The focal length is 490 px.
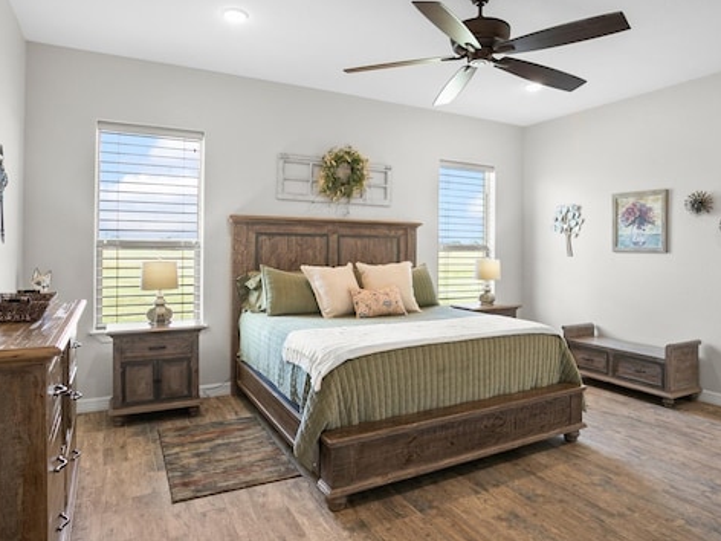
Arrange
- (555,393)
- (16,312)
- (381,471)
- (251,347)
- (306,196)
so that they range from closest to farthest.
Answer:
(16,312), (381,471), (555,393), (251,347), (306,196)

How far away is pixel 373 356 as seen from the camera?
262cm

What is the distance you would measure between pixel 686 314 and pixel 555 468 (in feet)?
7.86

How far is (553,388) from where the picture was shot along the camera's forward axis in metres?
3.24

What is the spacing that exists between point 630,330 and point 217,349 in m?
3.91

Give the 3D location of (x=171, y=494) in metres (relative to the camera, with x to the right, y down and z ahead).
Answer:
(-0.98, 1.16, 2.59)

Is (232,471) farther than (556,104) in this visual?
No

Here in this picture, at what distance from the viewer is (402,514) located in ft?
7.98

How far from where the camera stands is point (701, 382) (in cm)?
427

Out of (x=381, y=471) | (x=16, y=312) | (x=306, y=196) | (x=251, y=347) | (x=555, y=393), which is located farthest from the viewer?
(x=306, y=196)

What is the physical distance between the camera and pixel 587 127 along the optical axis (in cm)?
520

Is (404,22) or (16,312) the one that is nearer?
(16,312)

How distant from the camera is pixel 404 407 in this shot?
8.84 feet

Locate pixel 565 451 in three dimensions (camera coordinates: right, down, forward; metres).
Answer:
(1.31, 1.15, 3.18)

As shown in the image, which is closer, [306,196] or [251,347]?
[251,347]

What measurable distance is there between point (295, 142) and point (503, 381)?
2.83 metres

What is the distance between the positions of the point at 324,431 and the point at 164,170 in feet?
8.84

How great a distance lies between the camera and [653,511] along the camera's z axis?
2.47 meters

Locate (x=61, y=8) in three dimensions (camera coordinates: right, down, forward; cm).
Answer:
(-190, -166, 309)

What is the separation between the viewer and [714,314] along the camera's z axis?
13.7ft

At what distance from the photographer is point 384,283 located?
419 centimetres

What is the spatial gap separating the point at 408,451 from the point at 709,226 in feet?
11.1

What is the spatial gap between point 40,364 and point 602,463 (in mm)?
2982
